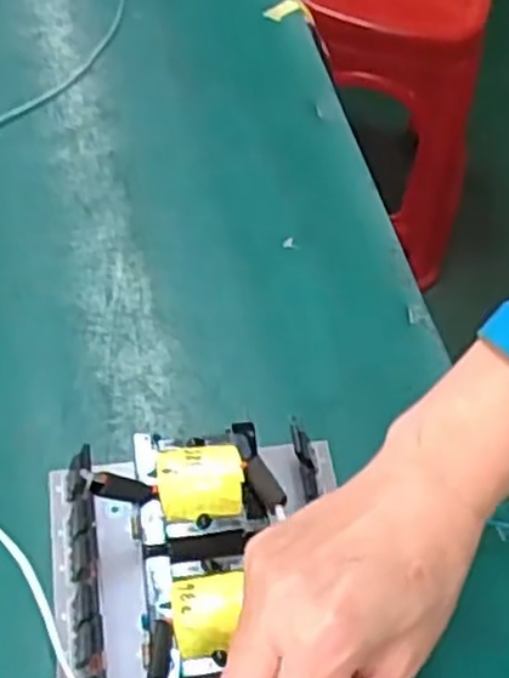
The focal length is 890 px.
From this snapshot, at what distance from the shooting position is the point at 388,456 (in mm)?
342

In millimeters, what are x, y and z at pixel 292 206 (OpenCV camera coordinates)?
(24, -81, 552)

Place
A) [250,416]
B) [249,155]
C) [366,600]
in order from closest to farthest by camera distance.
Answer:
[366,600], [250,416], [249,155]

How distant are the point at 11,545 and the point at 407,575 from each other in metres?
0.21

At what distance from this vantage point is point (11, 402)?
0.47 meters

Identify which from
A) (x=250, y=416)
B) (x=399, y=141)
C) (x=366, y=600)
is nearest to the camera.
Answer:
(x=366, y=600)

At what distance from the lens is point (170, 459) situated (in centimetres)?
39.9

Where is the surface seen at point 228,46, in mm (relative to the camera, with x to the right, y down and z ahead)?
(-17, -198, 620)

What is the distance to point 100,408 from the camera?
0.47 meters

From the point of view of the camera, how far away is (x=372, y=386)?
0.49 metres

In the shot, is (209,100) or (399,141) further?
(399,141)

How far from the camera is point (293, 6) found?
2.122ft

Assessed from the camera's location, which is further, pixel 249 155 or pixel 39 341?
pixel 249 155

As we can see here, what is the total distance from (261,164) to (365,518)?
30.6 centimetres

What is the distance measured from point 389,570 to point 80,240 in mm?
302

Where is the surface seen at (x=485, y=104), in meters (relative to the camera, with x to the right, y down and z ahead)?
(0.441, -0.445, 1.706)

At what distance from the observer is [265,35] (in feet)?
2.07

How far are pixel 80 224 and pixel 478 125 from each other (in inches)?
49.82

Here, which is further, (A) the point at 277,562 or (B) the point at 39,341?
(B) the point at 39,341

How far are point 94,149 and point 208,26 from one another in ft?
0.44

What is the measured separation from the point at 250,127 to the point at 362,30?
666mm

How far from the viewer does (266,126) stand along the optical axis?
0.58 metres

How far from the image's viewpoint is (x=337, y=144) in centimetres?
58.0
